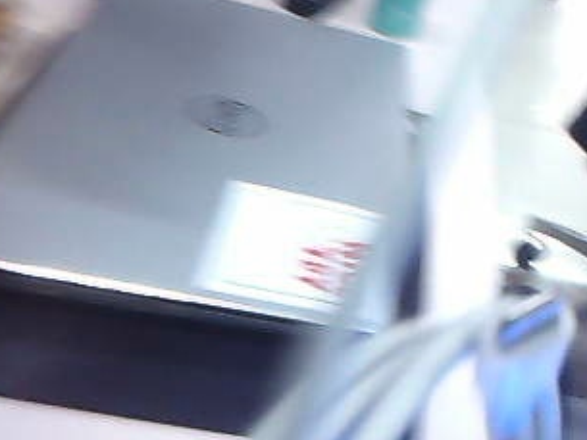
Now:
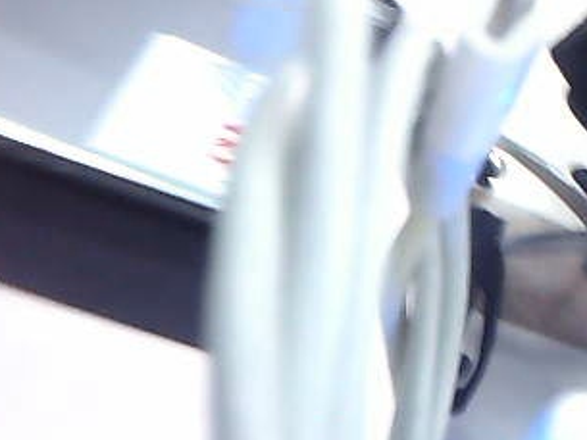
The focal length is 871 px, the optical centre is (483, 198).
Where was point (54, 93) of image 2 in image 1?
[159, 250]
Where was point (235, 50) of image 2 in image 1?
[300, 185]
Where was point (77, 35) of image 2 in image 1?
[167, 198]
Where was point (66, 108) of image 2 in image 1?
[171, 262]
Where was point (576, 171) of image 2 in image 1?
out of view
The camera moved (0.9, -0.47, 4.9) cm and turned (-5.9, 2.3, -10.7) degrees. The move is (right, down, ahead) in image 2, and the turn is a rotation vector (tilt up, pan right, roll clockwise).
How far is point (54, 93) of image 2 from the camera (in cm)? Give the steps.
Same point in image 1: (159, 250)
Lens distortion: small
With the camera's turn undone = (159, 250) rotated by (5.9, -2.3, 10.7) degrees = (122, 95)
Disparity in x = 122 - 54 = 68 px
Pixels from centre = 122 - 483 = -361 px
Depth = (focal length · move right - pixels from centre · move ahead) / disparity = (871 · 0.9 - (-361) · 4.9) / 68 = (783.9 - (-1768.9)) / 68 = 2552.8 / 68 = 37.5 cm
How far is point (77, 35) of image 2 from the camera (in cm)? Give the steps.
Same point in image 1: (167, 198)
Lens distortion: small
With the camera's turn undone = (167, 198) rotated by (5.9, -2.3, 10.7) degrees = (138, 44)
Disparity in x = 138 - 77 = 61 px
Pixels from centre = 138 - 483 = -345 px
Depth = (focal length · move right - pixels from centre · move ahead) / disparity = (871 · 0.9 - (-345) · 4.9) / 61 = (783.9 - (-1690.5)) / 61 = 2474.4 / 61 = 40.6 cm
